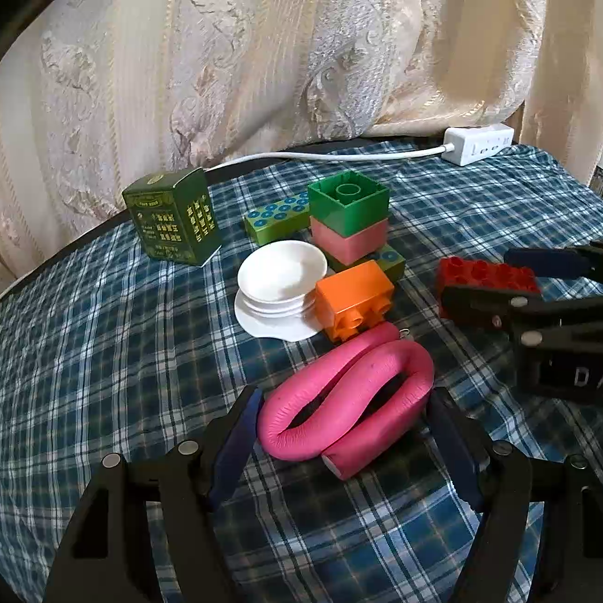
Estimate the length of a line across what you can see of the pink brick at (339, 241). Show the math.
Real size: about 4.2 cm
Endpoints: (313, 241), (385, 242)
Size in pixels = sqrt((385 - 313)^2 + (242 - 241)^2) = 72 px
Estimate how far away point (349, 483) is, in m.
0.102
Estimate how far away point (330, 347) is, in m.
0.144
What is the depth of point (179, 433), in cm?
11.3
